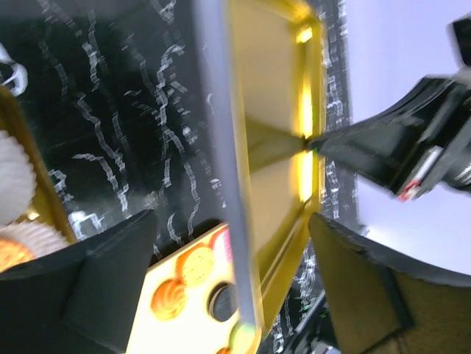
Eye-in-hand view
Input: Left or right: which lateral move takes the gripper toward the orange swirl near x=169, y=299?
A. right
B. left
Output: B
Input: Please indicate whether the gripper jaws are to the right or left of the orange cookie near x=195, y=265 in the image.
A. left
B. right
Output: B
